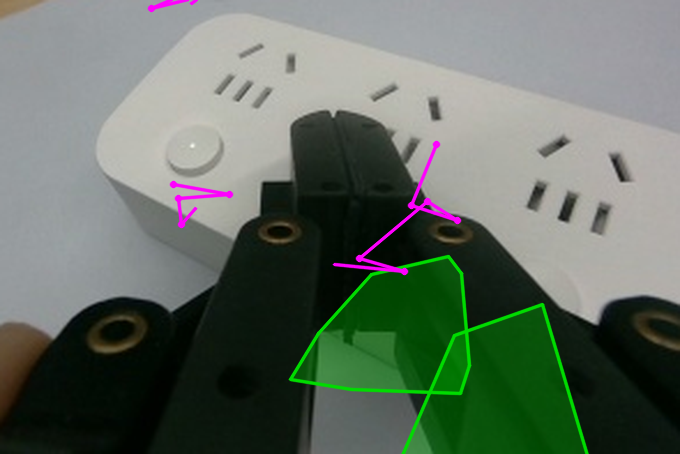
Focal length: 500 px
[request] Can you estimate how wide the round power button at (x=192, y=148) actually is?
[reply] I'd say 0.6 inches.
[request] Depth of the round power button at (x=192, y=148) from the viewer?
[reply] Its depth is about 5.1 inches.
